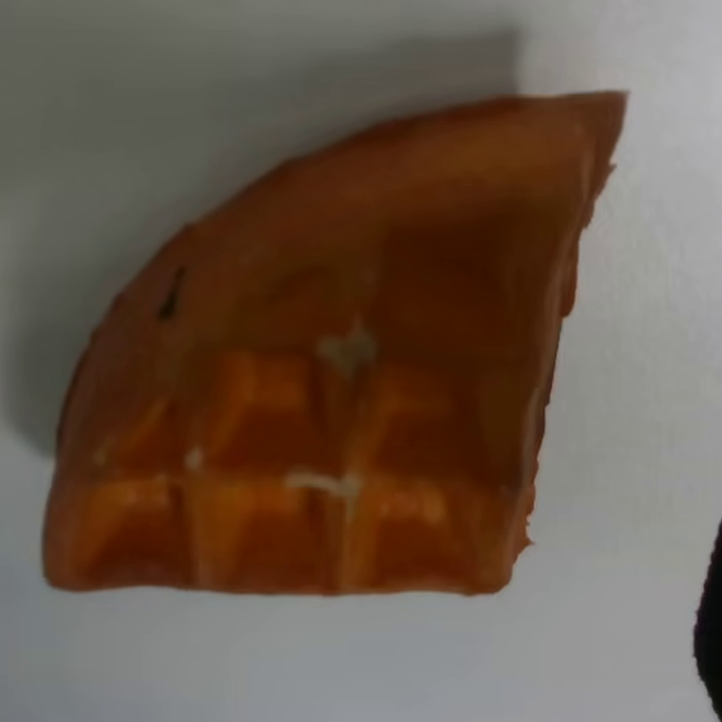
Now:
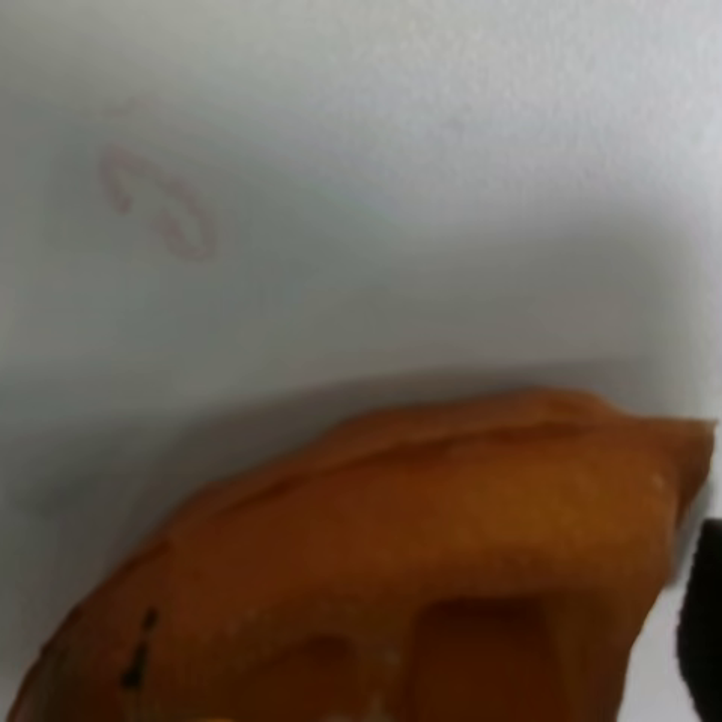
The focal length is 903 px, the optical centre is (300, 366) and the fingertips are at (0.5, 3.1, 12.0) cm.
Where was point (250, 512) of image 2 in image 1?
[261, 192]
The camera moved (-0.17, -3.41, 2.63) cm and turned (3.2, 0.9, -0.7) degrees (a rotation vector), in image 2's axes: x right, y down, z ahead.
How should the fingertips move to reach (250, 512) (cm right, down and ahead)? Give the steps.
Same point in image 1: (261, 192)
Lens distortion: small
With the camera's turn undone = (261, 192) rotated by (-3.2, -0.9, 0.7) degrees = (249, 243)
Shift in y = 243 − 512 = -269 px
Pixels from centre = 243 − 366 = -123 px
Depth = (focal length × move down − pixels from centre × move ahead) / shift = (903 × (-3.41) − (-123) × 2.63) / (-269) = (-3079.23 − (-323.49)) / (-269) = -2755.74 / (-269) = 10.2 cm
Right of the camera = (x − centre x) × depth / focal length = (250 − 300) × 10.2 / 903 = -0.6 cm
Down from the camera = (y − centre y) × depth / focal length = (512 − 366) × 10.2 / 903 = 1.6 cm
Offset = (right, down, depth) − fingertips = (-0.6, 1.6, 10.2) − (0.5, 3.1, 12.0) = (-1.1, -1.5, -1.8) cm
Would the fingertips close on that exact spot? no
